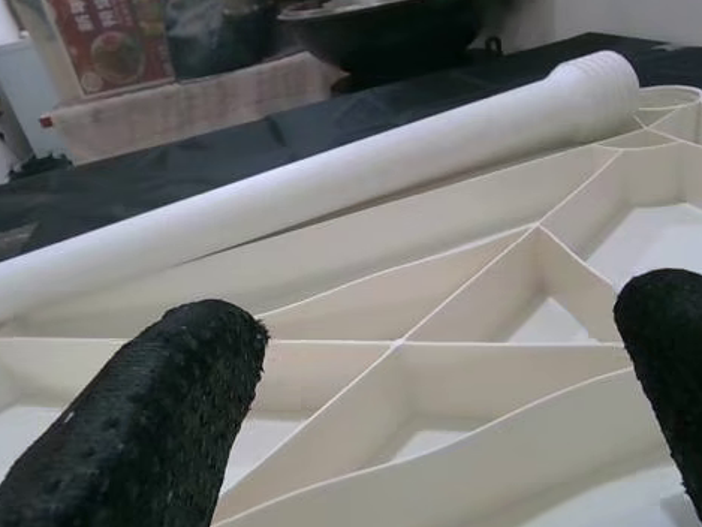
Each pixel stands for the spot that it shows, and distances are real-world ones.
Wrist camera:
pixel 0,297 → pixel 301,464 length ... 185 mm.
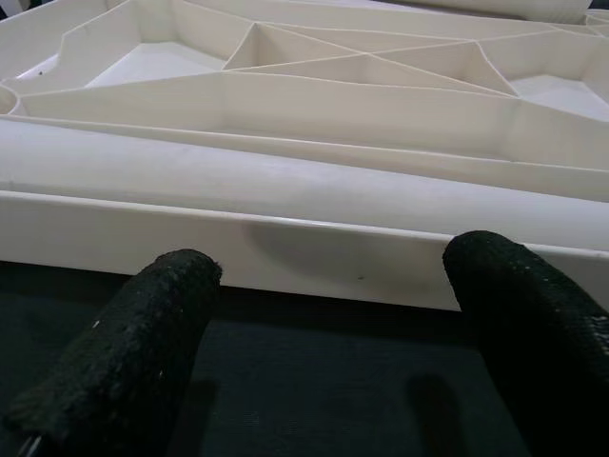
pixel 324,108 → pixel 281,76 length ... 25 mm.
